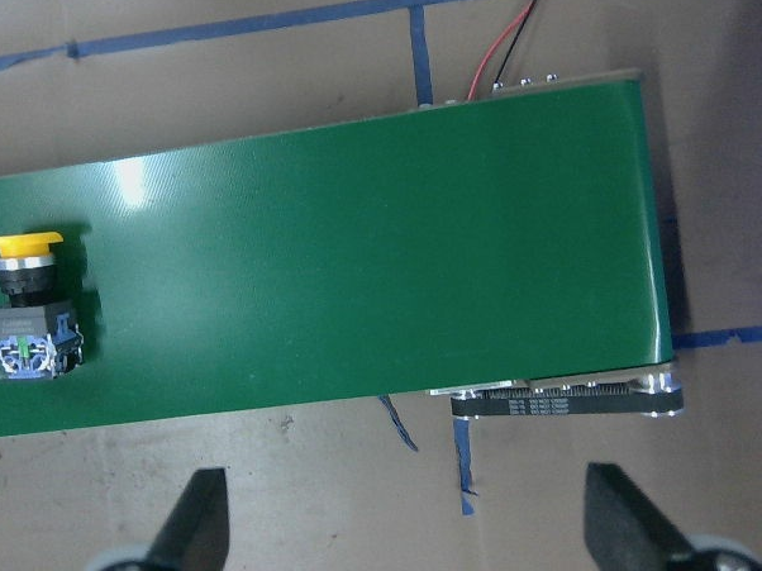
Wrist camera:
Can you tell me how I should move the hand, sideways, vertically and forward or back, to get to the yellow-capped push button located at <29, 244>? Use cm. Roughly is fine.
left by 20 centimetres, up by 5 centimetres and forward by 17 centimetres
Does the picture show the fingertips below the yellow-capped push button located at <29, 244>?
yes
